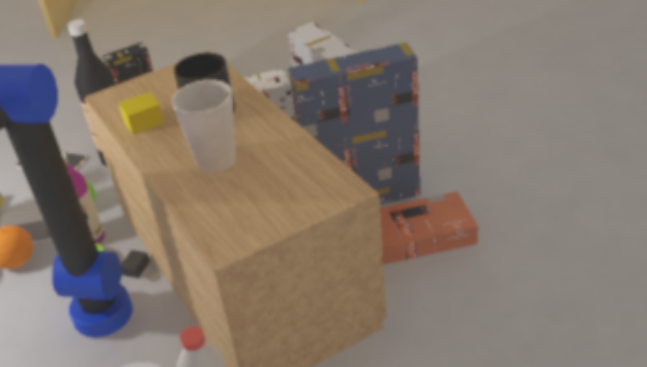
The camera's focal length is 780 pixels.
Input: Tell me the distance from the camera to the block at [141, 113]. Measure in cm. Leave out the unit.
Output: 117.4
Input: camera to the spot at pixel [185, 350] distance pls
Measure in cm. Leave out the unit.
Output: 96.5
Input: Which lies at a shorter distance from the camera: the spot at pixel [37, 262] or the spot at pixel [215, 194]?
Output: spot at pixel [215, 194]
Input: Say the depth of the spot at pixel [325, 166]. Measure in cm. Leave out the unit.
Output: 107.7
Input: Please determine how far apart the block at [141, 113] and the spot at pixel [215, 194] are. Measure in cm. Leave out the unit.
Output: 21.6
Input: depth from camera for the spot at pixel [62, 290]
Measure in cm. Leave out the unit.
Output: 116.1
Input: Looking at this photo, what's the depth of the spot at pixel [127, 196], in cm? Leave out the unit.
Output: 130.8
